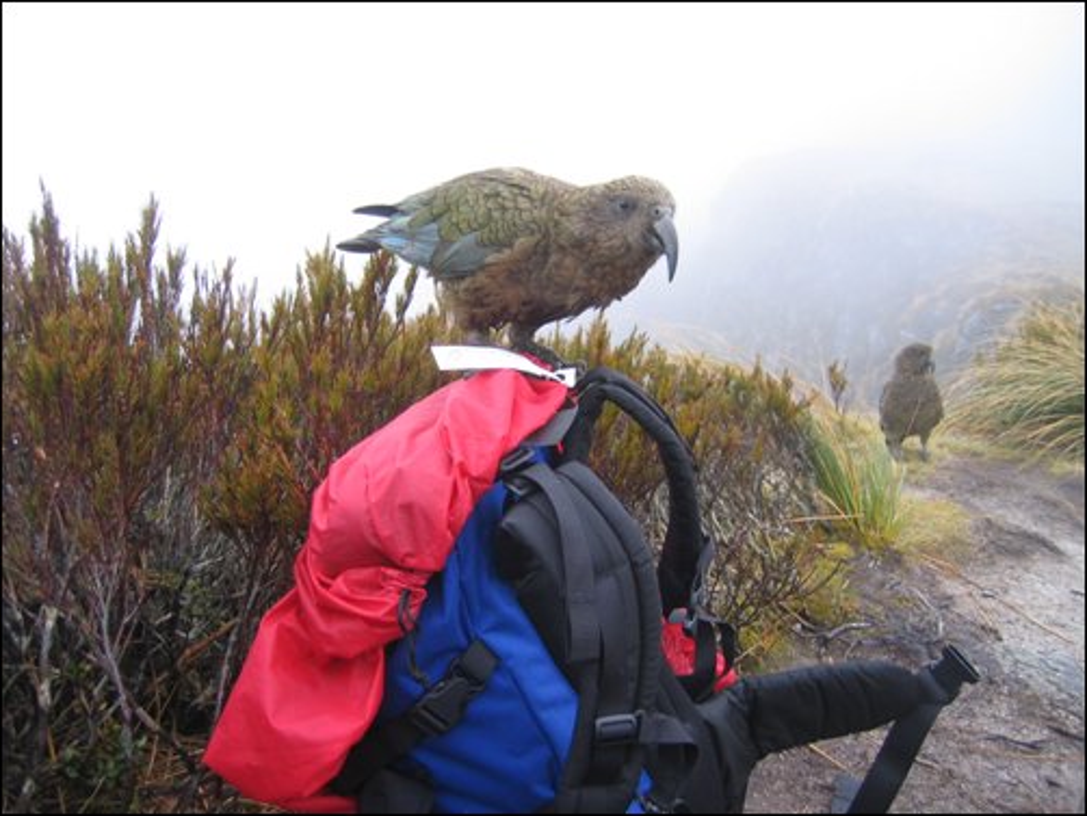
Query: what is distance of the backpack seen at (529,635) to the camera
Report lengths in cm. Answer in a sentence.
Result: From the lens, the backpack seen at (529,635) is about 95.0 cm away.
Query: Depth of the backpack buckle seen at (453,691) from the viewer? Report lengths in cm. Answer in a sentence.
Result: Relative to the camera, the backpack buckle seen at (453,691) sits at a depth of 92.0 cm.
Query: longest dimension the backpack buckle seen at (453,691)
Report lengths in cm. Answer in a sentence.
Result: The length of the backpack buckle seen at (453,691) is about 11.3 cm.
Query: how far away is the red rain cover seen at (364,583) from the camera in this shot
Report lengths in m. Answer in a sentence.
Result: Looking through the camera, the red rain cover seen at (364,583) is about 0.925 m away.
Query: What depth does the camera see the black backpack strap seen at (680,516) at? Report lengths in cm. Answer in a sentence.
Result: The distance between the lens and the black backpack strap seen at (680,516) is 118.4 cm.
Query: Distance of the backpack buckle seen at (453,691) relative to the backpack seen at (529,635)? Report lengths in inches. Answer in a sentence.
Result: The direct distance between the backpack seen at (529,635) and the backpack buckle seen at (453,691) works out to 4.0 in.
